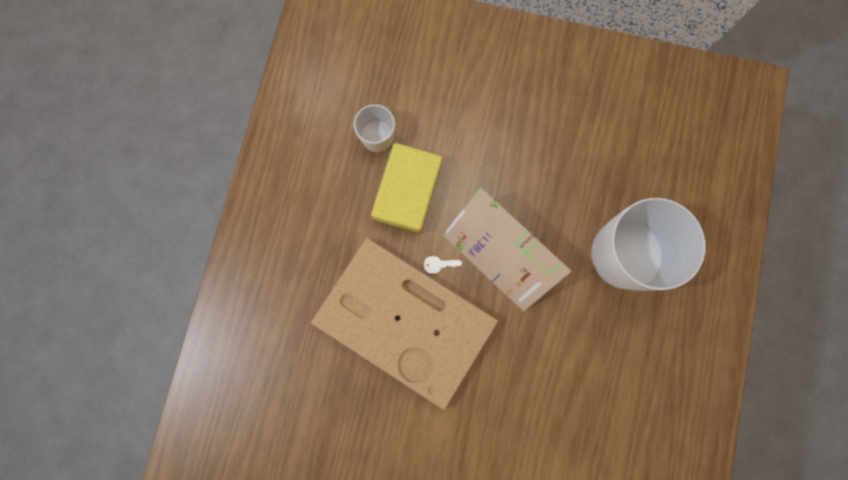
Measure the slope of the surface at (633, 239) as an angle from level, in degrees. about 0°
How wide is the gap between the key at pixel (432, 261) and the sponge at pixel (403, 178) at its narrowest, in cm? about 3.6 cm
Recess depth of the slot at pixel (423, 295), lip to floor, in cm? about 1.3 cm
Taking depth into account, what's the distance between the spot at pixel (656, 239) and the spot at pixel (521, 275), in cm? about 20.3 cm
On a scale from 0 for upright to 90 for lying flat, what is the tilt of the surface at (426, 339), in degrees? about 90°
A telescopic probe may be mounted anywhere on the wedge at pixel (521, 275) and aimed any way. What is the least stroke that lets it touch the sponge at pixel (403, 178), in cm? about 3.0 cm
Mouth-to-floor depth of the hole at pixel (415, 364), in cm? about 0.7 cm
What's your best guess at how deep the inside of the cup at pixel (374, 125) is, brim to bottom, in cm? about 4.6 cm
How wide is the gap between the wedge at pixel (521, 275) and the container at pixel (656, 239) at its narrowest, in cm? about 4.9 cm
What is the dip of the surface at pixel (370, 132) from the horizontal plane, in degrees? about 0°
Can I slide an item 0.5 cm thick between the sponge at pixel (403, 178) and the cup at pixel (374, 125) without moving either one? yep
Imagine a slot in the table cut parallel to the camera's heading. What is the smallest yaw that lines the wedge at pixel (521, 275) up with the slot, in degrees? about 46°
